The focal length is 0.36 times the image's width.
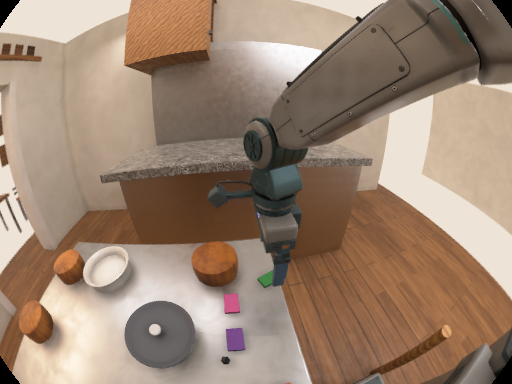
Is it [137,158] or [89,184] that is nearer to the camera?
[137,158]

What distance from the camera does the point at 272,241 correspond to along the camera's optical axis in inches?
9.88

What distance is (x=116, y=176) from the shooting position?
0.935 m

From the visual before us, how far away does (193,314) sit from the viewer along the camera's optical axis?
0.289 metres

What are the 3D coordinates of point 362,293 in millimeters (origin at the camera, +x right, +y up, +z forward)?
(852, -812, 1136)

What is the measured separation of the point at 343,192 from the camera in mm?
1328

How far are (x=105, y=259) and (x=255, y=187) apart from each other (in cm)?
48.5

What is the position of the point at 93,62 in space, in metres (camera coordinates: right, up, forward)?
(-2.180, 1.737, 1.301)

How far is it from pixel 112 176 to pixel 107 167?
1.605 metres

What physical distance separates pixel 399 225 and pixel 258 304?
2464 mm

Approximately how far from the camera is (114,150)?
1918 mm

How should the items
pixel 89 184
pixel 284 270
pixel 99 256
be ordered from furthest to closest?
pixel 89 184 → pixel 99 256 → pixel 284 270

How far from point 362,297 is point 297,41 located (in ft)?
9.148

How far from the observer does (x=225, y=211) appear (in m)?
1.235

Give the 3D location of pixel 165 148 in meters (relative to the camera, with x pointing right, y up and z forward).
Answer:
(-0.815, 0.392, 1.480)

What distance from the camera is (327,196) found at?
4.323ft

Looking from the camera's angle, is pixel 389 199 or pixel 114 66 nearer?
pixel 114 66

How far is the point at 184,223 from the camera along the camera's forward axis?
1.227m

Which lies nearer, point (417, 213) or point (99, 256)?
point (99, 256)

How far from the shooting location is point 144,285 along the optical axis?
1.096 feet

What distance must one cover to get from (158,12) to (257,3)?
131.2 centimetres

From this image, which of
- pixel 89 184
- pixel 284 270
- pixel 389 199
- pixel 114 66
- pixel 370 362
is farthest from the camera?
pixel 389 199

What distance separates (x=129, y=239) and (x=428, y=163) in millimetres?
6765
